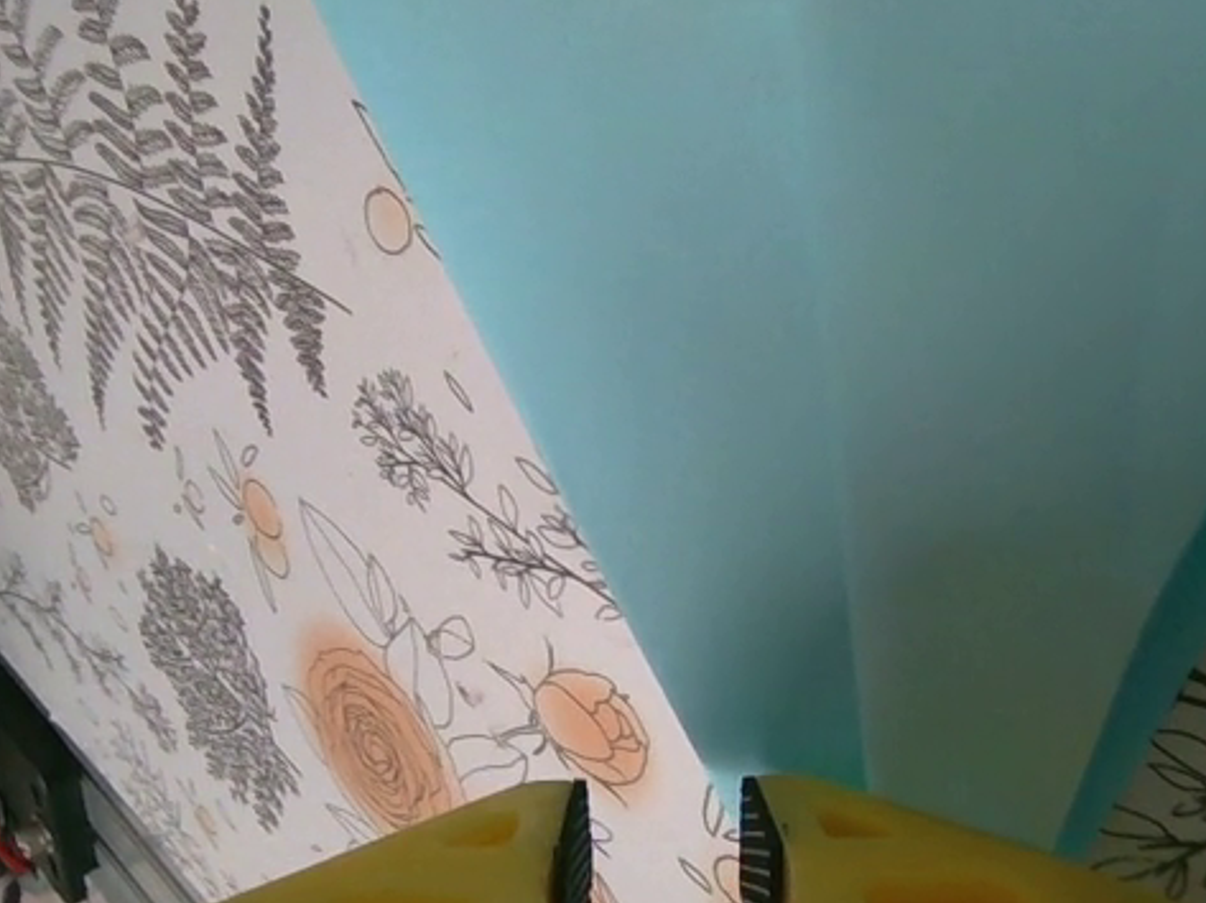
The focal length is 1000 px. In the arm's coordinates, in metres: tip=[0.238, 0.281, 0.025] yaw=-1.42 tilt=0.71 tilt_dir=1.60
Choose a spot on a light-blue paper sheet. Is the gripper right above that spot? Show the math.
Light-blue paper sheet: pixel (906, 200)
Going straight down, the gripper lands at: (758, 744)
Gap right in the picture: about 0.013 m
Gap up in the picture: about 0.057 m
Picture right, in the arm's axes = (cos(yaw), sin(yaw)) = (cos(-1.42), sin(-1.42)) = (0.150, -0.989)
Picture up, in the arm's axes = (-sin(yaw), cos(yaw)) = (0.989, 0.150)
Move = gap right * picture right + gap up * picture up = 0.013 * (0.150, -0.989) + 0.057 * (0.989, 0.150) = (0.058, -0.004) m
Target = tip + move = (0.238, 0.281) + (0.058, -0.004) = (0.296, 0.277) m
Length of the move = sqrt(0.058^2 + (-0.004)^2) = 0.058 m
Lined up (within 0.02 m)? 0.058 >= 0.02, so no
